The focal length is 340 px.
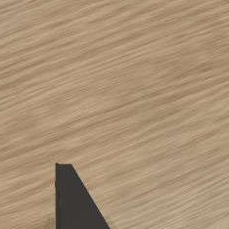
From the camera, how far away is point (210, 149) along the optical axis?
211 millimetres

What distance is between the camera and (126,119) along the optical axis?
0.650ft

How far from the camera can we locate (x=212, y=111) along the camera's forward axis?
209 millimetres

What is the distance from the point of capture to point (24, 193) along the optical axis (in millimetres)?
188

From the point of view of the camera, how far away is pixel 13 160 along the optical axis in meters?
0.186
